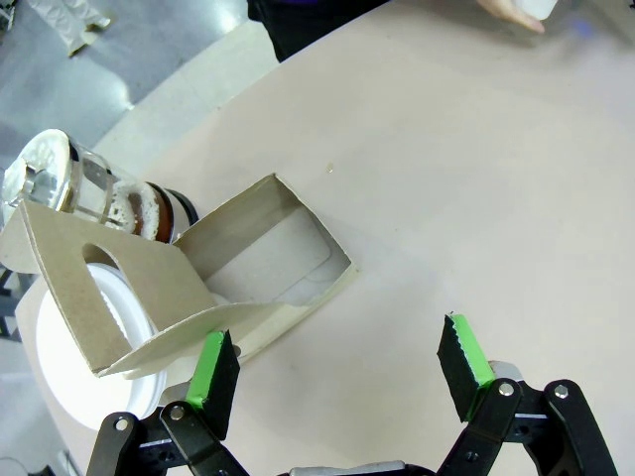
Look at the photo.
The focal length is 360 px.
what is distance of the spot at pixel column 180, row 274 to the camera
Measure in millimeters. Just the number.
218
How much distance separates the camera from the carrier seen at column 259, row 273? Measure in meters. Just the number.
0.326
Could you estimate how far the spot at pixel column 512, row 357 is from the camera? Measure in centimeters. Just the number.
26.9
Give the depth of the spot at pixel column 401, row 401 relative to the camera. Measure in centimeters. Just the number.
28.1
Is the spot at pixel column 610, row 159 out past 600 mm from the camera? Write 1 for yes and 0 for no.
0
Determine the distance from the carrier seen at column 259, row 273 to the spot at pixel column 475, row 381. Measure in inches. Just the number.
9.9
